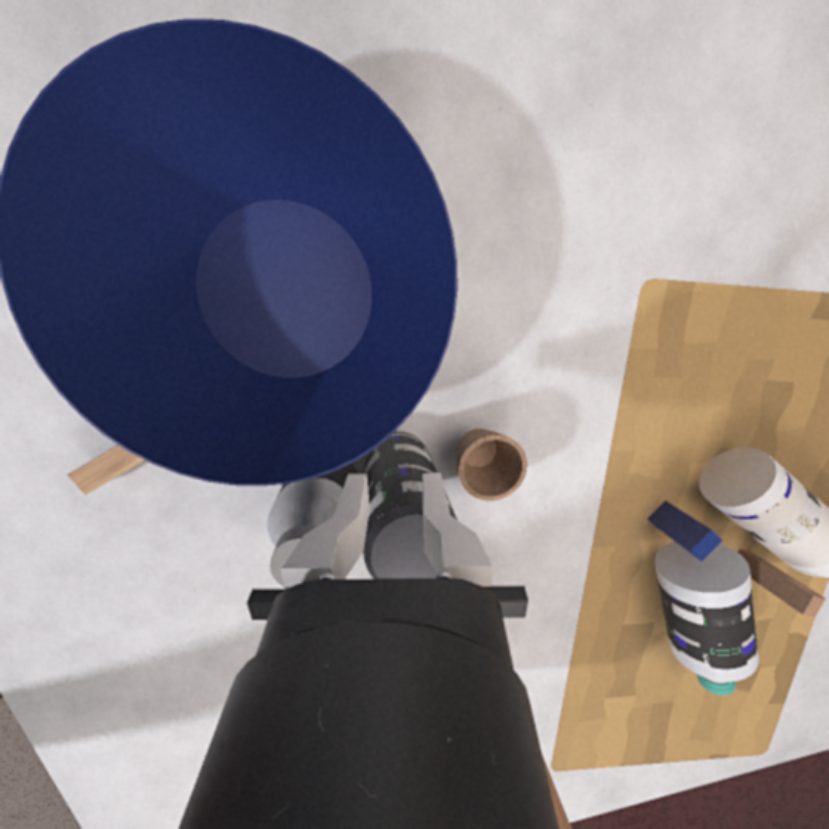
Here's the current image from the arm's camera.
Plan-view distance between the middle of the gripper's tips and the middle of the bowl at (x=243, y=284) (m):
0.110
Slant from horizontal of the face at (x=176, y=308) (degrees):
66
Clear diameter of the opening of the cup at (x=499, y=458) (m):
0.045
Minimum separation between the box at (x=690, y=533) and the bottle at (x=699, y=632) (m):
0.021
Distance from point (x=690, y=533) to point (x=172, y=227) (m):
0.441
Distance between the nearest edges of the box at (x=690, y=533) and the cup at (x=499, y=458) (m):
0.152
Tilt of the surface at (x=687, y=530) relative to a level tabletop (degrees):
90
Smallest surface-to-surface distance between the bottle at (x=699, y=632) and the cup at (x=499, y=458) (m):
0.170
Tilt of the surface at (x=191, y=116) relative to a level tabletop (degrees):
69
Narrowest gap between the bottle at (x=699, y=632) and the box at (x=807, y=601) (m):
0.022
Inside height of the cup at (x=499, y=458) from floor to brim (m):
0.041
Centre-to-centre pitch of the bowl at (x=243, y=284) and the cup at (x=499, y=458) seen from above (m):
0.192
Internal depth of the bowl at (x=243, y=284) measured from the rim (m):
0.104
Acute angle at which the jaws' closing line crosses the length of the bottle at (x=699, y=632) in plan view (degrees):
73
